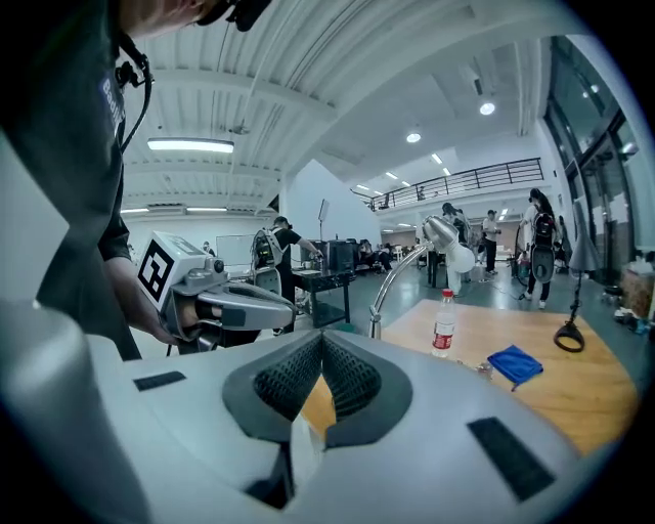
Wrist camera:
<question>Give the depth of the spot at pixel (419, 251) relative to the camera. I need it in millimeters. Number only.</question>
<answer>247</answer>
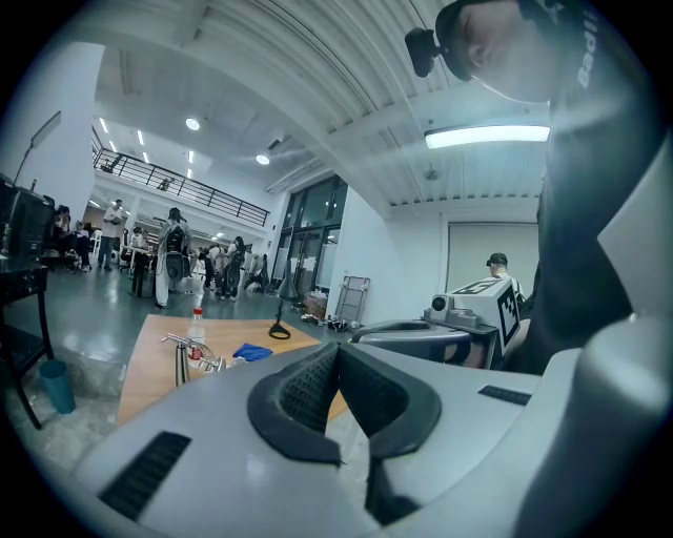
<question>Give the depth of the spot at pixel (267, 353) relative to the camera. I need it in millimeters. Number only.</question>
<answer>676</answer>
